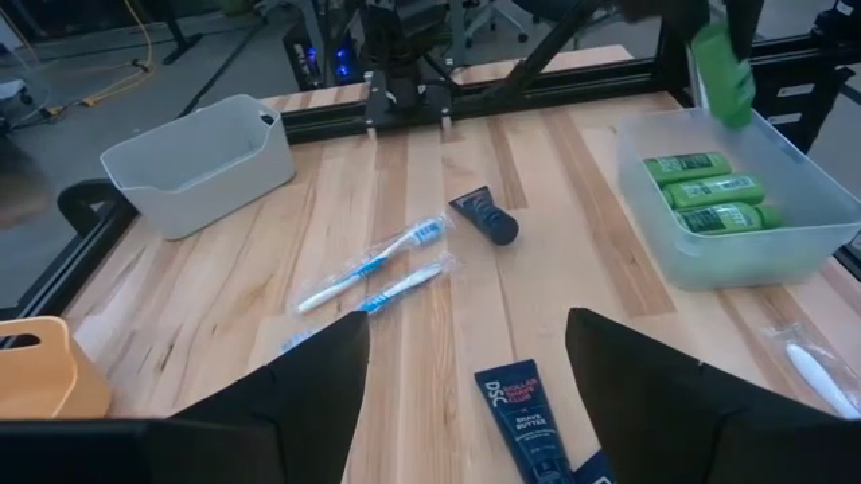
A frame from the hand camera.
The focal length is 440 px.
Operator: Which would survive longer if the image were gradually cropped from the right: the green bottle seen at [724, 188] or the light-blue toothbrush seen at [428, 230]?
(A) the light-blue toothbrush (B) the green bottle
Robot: A
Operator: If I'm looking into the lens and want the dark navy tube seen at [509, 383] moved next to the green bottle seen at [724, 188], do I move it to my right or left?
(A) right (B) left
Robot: B
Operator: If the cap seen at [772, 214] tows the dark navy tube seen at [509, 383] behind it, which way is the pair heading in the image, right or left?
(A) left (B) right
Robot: B
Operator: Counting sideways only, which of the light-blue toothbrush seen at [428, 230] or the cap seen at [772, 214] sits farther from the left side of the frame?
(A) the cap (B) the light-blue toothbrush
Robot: A
